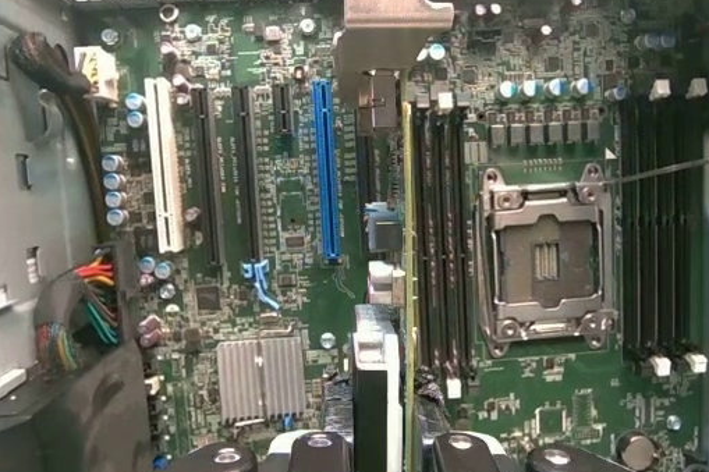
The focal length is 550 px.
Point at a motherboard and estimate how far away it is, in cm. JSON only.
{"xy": [241, 176], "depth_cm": 28.6}
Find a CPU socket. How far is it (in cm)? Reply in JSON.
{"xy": [542, 249], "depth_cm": 29.7}
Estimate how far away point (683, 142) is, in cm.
29.6
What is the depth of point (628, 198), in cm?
29.6
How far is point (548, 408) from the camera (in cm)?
30.8
